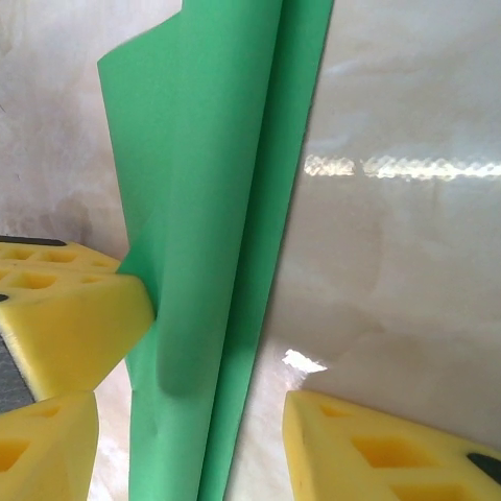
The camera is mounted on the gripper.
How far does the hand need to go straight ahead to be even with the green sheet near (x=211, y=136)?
Around 14 millimetres.
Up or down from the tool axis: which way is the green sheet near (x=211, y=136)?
Up.
